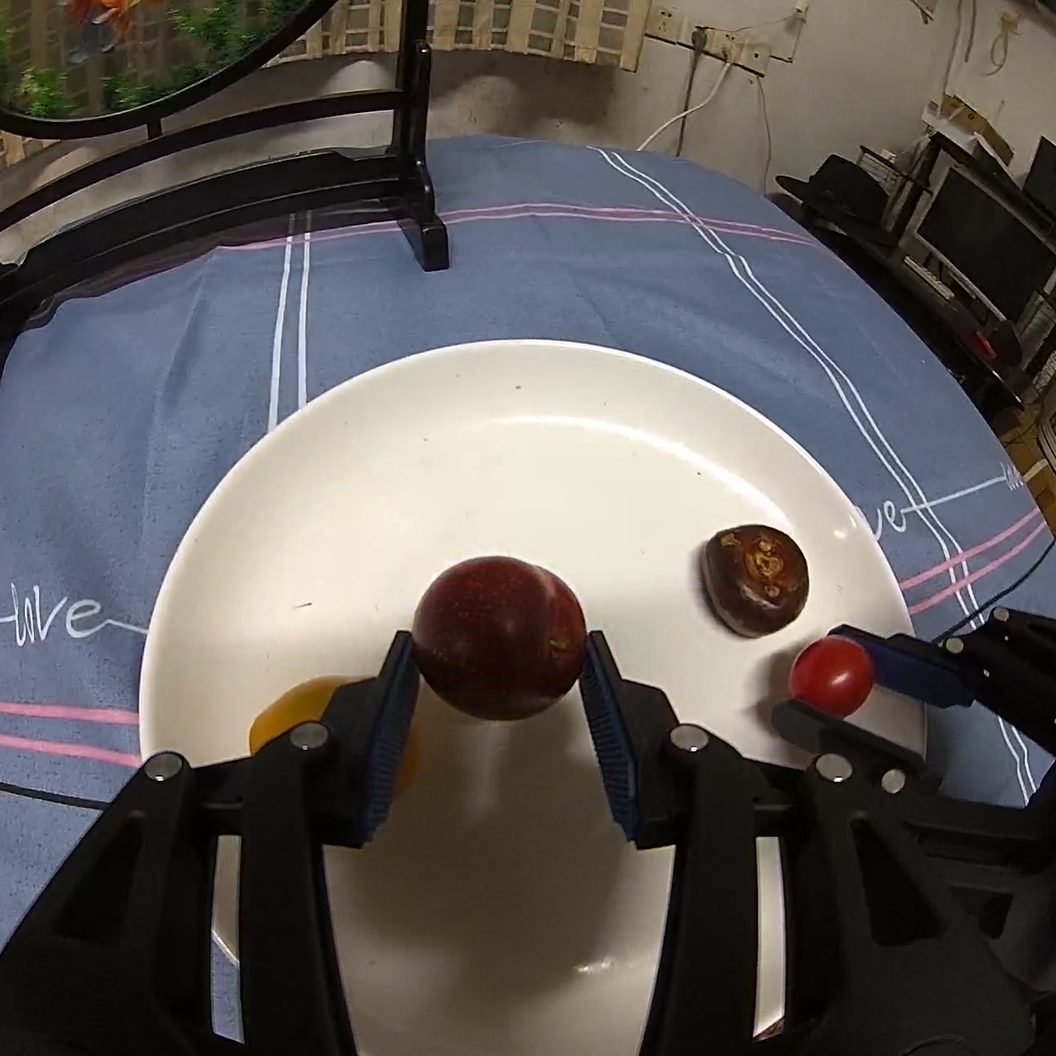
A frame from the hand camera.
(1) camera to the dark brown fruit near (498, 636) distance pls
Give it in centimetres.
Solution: The camera is separated from the dark brown fruit near (498, 636) by 9.7 centimetres.
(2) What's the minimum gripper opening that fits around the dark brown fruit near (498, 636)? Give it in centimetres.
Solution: Measured across, the dark brown fruit near (498, 636) comes to 3.8 centimetres.
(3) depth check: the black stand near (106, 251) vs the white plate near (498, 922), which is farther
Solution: When the black stand near (106, 251) and the white plate near (498, 922) are compared by camera distance, the farther is the black stand.
